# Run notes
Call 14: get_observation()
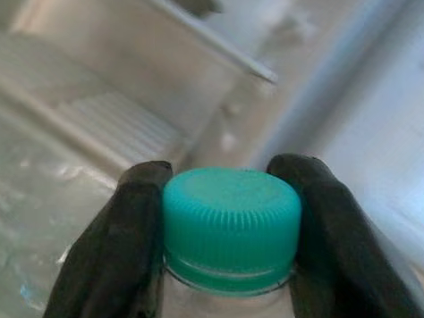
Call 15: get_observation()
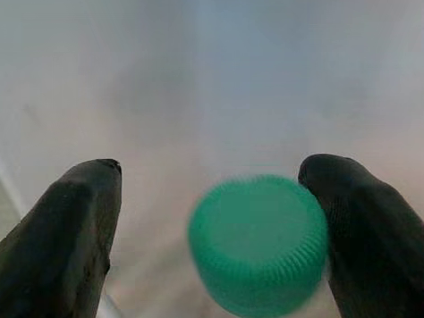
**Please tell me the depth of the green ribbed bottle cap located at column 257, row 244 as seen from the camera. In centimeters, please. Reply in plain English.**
Relative to the camera, the green ribbed bottle cap located at column 257, row 244 sits at a depth of 7.9 centimeters.

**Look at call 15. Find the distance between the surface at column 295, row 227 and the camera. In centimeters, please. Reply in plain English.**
The surface at column 295, row 227 appears at a camera distance of 8.0 centimeters.

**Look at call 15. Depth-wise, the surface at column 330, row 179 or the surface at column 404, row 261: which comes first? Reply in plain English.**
Comparing the surface at column 330, row 179 and the surface at column 404, row 261, the smaller distance from the camera belongs to the surface at column 404, row 261.

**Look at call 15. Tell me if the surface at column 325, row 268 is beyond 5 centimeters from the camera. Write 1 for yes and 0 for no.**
1

